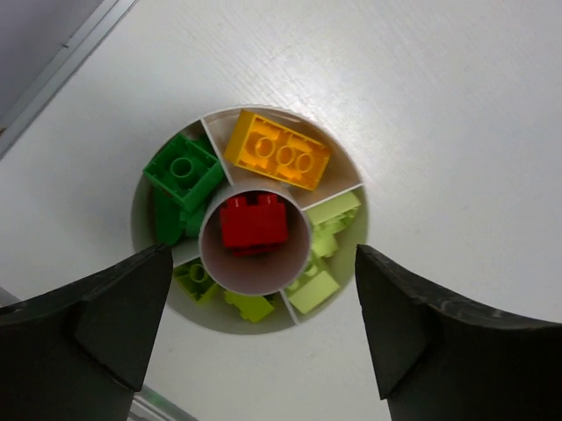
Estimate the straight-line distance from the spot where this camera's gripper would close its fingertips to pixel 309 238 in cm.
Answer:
4.4

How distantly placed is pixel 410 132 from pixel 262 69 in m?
0.139

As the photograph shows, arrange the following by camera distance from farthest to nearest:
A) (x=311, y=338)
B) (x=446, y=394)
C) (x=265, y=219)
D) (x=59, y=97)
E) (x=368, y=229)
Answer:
(x=311, y=338) > (x=59, y=97) > (x=368, y=229) > (x=265, y=219) > (x=446, y=394)

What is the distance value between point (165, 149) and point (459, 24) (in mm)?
264

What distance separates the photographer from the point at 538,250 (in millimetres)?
349

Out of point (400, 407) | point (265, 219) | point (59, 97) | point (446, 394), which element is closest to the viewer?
point (446, 394)

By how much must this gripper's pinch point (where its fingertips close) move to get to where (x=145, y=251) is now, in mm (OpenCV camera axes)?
(-44, -2, -18)

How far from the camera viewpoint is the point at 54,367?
2.84 inches

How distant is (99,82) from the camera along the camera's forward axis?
0.870ft

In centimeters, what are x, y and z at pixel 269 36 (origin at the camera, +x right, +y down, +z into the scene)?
(-0.4, -14.0, 27.1)

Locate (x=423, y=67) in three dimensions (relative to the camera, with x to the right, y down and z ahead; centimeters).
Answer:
(12.7, -12.5, 29.0)

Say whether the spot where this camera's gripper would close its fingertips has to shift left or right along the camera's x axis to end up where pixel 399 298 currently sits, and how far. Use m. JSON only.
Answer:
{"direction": "right", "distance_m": 0.040}

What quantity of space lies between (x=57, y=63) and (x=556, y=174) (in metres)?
0.457

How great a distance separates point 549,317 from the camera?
37.3 cm

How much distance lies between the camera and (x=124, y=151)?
280 mm

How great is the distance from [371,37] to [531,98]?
16.1 cm

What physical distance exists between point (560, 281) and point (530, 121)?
0.178 m

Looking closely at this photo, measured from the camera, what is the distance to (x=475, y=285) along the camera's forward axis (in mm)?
351

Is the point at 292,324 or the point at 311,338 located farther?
the point at 311,338

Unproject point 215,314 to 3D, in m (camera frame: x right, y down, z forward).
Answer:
(-0.040, 0.069, 0.235)

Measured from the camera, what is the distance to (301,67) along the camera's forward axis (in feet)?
0.916

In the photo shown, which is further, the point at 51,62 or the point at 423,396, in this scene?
the point at 51,62

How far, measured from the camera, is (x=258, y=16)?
266 mm

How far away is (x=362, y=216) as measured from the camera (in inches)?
8.76

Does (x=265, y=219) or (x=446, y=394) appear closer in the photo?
(x=446, y=394)

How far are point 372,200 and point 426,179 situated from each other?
5.4cm

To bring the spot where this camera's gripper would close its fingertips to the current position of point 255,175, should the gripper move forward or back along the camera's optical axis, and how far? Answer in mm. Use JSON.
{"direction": "forward", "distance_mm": 63}
